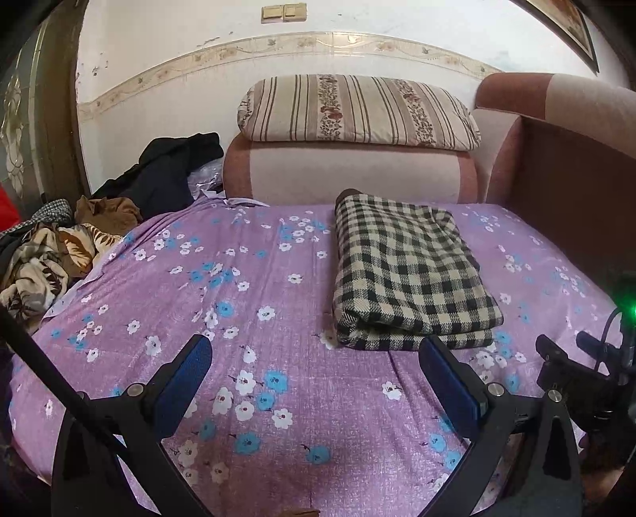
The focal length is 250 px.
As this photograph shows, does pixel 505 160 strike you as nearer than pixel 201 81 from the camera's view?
Yes

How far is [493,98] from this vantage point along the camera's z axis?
1.999 ft

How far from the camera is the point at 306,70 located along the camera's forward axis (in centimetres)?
68.2

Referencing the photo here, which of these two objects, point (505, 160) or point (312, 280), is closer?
point (312, 280)

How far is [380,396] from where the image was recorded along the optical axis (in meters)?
0.20

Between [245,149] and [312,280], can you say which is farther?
[245,149]

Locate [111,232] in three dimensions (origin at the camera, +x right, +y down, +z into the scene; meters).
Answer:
(-0.516, -0.084, 0.452)

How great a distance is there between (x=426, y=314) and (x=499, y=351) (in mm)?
118

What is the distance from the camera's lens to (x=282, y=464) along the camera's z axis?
0.481ft

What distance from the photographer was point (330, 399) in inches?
8.01

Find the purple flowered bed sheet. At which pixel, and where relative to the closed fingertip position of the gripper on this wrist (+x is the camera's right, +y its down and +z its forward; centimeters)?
(238, 302), offset (-10.4, 1.4, 18.6)

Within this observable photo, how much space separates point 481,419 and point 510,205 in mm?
928

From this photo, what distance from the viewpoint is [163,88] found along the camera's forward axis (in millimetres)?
660

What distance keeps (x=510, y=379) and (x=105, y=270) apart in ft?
2.23

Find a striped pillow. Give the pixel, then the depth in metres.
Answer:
(357, 109), 0.580 metres

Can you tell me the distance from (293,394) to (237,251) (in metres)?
0.28

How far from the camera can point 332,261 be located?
1.324ft

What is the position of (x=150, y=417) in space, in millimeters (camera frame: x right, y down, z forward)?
(-53, 48, 53)

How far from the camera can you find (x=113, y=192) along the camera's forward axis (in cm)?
56.2

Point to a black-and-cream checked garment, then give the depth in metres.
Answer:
(409, 275), 0.292 metres
